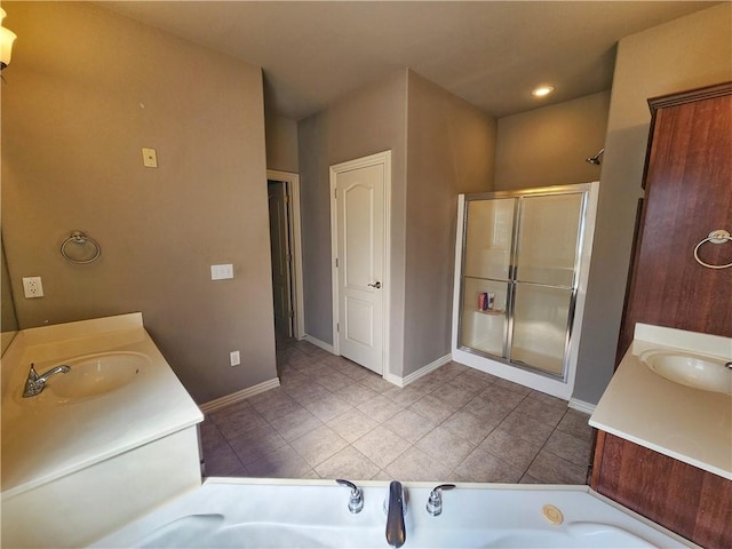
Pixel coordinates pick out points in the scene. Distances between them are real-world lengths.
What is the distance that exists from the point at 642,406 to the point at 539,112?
10.2 feet

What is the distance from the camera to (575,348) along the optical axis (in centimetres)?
249

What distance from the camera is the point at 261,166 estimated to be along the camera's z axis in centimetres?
240

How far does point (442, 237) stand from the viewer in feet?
9.67

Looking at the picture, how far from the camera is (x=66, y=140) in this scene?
1.66 meters

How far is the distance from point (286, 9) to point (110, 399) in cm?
214

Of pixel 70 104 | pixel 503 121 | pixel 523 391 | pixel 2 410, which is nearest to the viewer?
pixel 2 410

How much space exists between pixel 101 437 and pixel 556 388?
9.94ft

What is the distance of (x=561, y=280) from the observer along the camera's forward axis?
2.71 meters

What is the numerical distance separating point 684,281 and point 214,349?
294 cm

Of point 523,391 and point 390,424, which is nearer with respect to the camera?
point 390,424

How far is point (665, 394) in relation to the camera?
1.13 meters

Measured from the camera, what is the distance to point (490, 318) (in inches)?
129

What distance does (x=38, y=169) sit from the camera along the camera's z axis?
1.60 meters

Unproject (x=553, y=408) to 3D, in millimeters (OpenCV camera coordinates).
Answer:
(1527, 1097, 2430)

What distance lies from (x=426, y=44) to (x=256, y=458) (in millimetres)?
2961

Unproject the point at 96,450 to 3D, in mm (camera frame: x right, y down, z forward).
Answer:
(-789, 514, 871)

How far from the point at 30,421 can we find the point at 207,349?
1295 millimetres

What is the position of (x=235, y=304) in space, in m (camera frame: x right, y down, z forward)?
(-1.06, 0.25, 2.41)

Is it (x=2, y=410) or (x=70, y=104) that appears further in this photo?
(x=70, y=104)

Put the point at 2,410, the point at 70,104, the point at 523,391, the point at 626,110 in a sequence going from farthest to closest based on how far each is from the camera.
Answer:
the point at 523,391, the point at 626,110, the point at 70,104, the point at 2,410

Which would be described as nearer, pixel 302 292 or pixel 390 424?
pixel 390 424

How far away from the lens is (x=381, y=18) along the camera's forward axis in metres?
1.79
